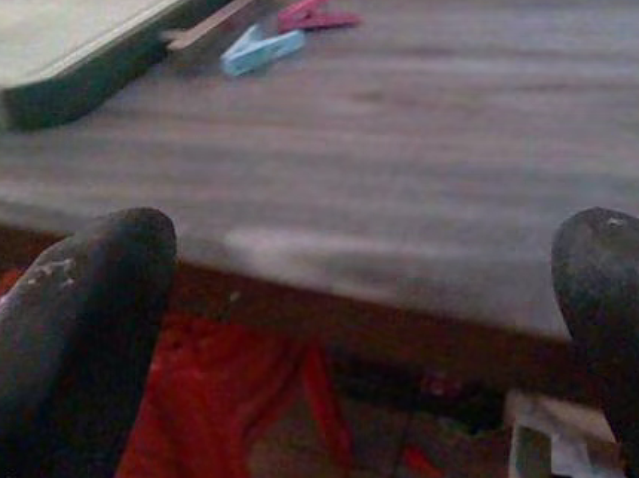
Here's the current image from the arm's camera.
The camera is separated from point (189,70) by 13.0 inches.
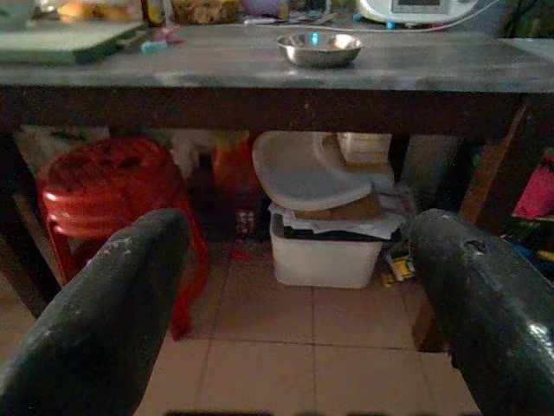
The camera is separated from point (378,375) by 35.2 inches.
